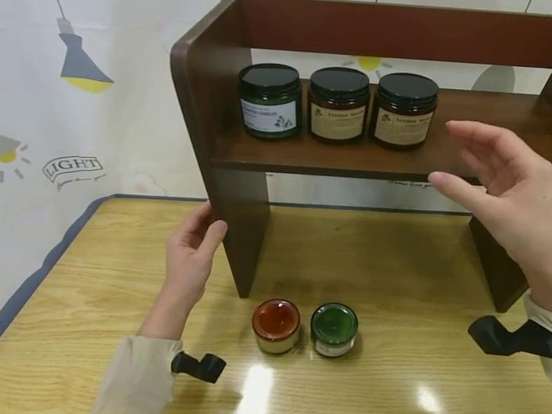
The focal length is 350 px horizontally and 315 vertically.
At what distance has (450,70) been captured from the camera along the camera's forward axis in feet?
1.497

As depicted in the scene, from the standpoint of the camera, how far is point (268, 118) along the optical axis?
1.106 feet

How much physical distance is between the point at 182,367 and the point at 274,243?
11.31 inches

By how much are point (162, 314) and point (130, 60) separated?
1.243 ft

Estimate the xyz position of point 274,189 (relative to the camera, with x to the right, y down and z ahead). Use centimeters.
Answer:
(-0.1, -3.7, 66.6)

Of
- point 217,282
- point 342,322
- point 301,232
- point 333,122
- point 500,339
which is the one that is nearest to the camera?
point 500,339

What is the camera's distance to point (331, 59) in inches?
18.79

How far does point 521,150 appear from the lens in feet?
0.732

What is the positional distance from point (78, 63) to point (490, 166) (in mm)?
534

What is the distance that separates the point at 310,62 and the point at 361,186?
10.01 inches

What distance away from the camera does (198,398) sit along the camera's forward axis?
0.456 m

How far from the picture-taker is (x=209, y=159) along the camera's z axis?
1.131ft

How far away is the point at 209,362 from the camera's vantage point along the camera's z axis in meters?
0.399

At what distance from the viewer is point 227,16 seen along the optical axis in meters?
0.352

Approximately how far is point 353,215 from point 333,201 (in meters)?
0.048

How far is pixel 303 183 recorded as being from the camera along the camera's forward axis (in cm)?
64.8

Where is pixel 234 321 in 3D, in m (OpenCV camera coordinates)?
(-0.057, 0.181, 0.525)

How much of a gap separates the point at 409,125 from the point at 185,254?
0.277m

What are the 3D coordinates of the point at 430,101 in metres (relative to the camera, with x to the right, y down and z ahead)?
(0.143, -0.110, 0.311)

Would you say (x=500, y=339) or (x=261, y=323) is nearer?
(x=500, y=339)

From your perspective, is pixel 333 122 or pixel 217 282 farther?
pixel 217 282

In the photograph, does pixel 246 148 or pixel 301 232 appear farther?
pixel 301 232

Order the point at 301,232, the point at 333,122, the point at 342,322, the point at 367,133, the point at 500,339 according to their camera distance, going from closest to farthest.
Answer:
the point at 500,339 < the point at 333,122 < the point at 367,133 < the point at 342,322 < the point at 301,232
